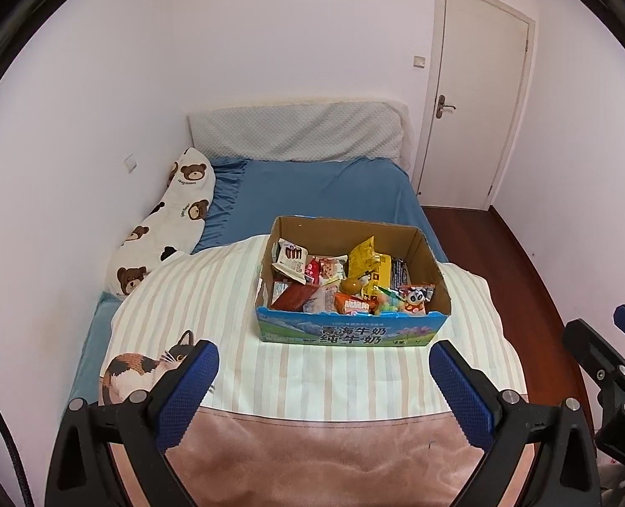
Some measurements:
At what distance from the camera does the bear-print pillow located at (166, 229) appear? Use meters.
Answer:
1.115 meters
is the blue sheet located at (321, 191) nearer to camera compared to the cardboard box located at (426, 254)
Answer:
no
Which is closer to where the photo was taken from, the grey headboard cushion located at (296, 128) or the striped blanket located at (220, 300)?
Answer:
the striped blanket
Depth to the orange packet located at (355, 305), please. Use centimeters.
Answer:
46.6 centimeters
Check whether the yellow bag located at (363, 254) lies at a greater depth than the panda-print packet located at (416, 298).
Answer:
yes
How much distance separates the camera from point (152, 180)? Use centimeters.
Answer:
120.1 centimeters
